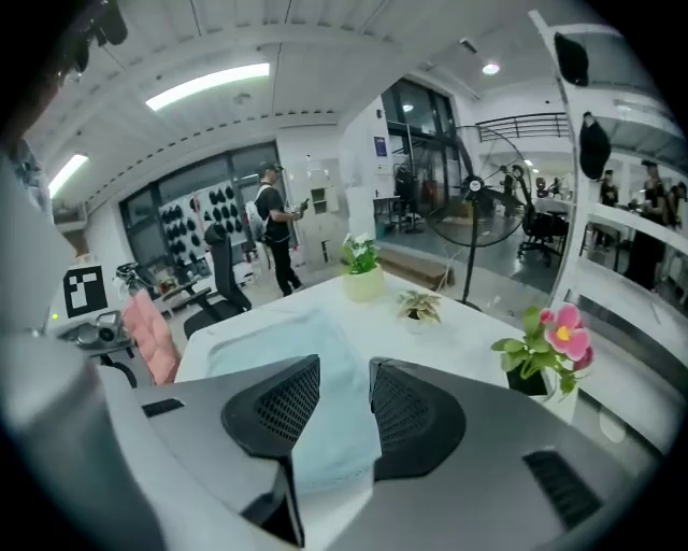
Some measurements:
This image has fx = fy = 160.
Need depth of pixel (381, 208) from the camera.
around 10.9 feet
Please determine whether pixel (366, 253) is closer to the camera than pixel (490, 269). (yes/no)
yes
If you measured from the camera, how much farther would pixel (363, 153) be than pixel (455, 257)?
around 3.9 feet
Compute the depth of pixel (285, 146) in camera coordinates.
around 7.7 feet
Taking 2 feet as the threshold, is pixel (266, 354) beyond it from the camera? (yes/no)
no
